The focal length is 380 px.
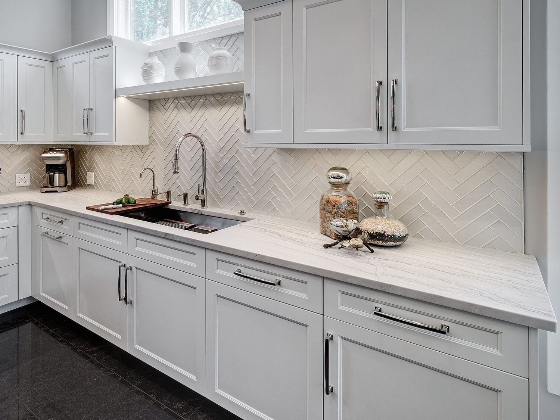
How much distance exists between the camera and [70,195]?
320cm

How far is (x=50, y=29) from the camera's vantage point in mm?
3585

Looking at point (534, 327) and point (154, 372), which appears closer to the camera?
point (534, 327)

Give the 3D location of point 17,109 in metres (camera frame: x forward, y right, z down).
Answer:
(3.10, -2.25, -0.86)

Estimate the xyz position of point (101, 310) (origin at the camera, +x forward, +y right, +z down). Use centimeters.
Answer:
(246, -119, 67)

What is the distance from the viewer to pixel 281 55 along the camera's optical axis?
1.94 meters

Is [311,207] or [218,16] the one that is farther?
[218,16]

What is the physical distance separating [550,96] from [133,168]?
2.85 metres

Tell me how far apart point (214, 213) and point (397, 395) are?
1587 millimetres

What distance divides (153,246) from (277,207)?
0.80 metres

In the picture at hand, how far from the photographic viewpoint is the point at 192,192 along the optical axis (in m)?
2.86

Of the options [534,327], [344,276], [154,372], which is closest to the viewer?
[534,327]

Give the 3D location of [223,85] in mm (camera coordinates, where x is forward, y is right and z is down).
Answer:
(2282, -344, -747)

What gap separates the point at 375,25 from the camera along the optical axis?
5.43ft

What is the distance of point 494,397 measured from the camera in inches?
48.0

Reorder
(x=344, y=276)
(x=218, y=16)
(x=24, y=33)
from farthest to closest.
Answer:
(x=24, y=33)
(x=218, y=16)
(x=344, y=276)

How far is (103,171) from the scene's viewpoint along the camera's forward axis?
3.51 m

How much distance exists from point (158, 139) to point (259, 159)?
105 centimetres

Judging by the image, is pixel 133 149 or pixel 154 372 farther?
pixel 133 149

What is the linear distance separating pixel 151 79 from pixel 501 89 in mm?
2271

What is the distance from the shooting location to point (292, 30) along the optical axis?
1.90m

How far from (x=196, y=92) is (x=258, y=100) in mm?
767

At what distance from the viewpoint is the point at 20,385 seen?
2.08 metres
